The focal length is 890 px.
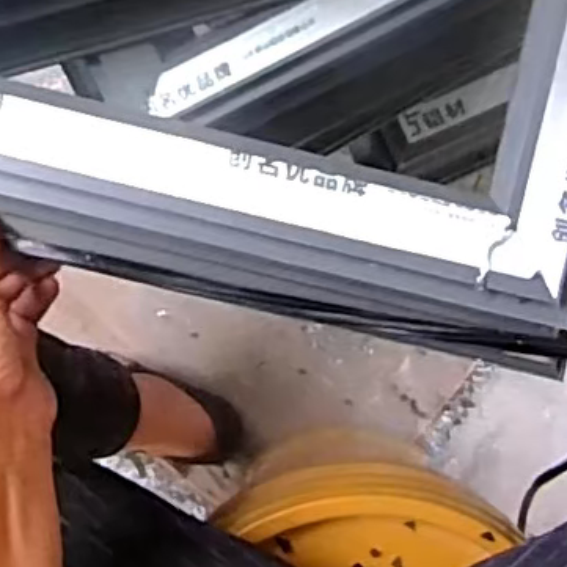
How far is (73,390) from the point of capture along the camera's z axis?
0.69 m

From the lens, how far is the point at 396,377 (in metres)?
0.89

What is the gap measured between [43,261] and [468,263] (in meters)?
0.22

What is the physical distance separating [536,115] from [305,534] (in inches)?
12.19

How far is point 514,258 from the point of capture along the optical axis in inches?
14.92

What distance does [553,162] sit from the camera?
38.1 centimetres

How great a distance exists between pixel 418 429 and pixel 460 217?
558 millimetres

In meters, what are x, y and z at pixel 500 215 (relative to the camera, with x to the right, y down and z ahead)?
(0.093, -0.028, 0.380)

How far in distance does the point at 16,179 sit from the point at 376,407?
57.6 centimetres

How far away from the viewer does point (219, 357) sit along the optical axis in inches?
36.40

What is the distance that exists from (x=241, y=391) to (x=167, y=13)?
1.557ft

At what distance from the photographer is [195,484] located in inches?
35.80

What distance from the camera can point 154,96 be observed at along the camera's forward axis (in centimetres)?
54.5

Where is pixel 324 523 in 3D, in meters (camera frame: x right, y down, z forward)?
(0.027, 0.156, 0.561)

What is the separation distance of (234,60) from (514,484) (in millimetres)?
566

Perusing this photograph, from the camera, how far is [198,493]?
2.986 ft

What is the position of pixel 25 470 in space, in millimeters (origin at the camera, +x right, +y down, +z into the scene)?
(-116, 85, 403)

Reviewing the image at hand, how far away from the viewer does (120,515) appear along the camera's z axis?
489 millimetres
